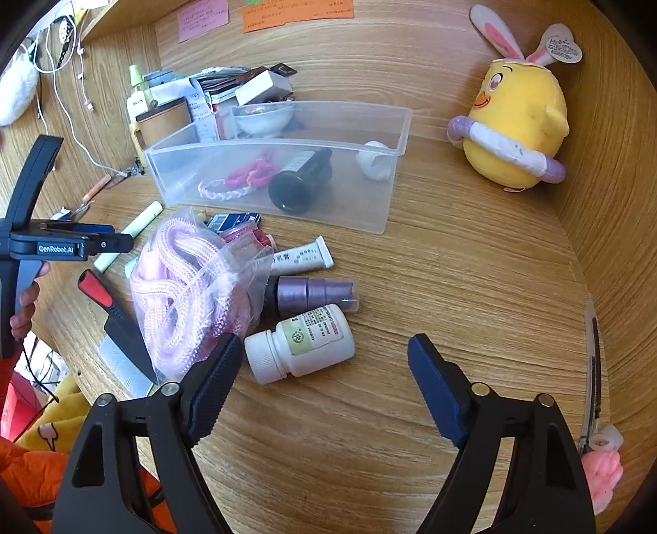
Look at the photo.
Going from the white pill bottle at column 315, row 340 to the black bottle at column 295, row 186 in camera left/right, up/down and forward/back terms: 18 mm left, 97 mm up and 76 mm forward.
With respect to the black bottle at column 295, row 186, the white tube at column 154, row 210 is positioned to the left in the frame.
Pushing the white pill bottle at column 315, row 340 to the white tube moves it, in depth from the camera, farther
